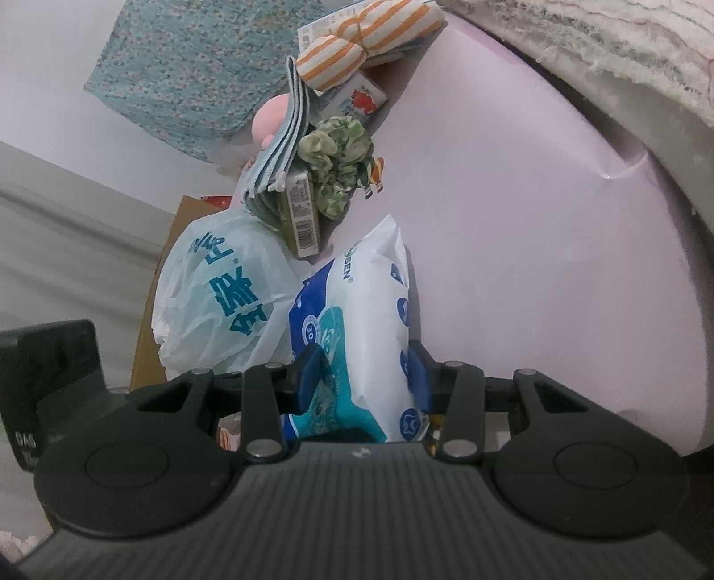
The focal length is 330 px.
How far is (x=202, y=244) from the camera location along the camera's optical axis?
25.8cm

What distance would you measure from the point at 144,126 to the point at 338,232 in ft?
6.926

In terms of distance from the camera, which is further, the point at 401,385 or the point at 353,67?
the point at 353,67

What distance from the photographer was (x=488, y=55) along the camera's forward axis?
0.177m

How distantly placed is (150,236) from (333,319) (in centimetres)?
190.4

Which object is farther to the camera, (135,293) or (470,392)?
(135,293)

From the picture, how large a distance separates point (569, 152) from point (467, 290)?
0.084 meters

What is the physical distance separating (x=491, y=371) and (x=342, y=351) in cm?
6.9

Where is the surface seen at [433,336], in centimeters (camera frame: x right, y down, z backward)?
(3.7, 3.4, -16.8)

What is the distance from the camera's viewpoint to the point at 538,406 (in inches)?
2.63

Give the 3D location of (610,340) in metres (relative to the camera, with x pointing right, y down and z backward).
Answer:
(0.101, 0.028, -0.106)

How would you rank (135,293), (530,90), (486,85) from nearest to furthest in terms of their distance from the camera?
1. (530,90)
2. (486,85)
3. (135,293)

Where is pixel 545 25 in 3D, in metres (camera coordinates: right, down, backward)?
(0.102, -0.137, -0.126)

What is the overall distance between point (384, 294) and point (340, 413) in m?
0.050

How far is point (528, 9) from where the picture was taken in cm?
13.2

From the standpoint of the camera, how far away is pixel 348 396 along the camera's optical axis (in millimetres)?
111

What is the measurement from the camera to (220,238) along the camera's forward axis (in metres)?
0.240

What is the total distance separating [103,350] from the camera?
117.1cm

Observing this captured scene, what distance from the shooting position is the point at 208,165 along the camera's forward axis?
196.9 cm

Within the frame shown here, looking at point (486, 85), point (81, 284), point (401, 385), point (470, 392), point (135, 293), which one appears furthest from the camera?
point (135, 293)

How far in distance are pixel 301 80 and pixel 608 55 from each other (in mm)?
233

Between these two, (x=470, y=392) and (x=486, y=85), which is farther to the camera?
(x=486, y=85)

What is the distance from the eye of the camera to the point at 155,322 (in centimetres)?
27.6
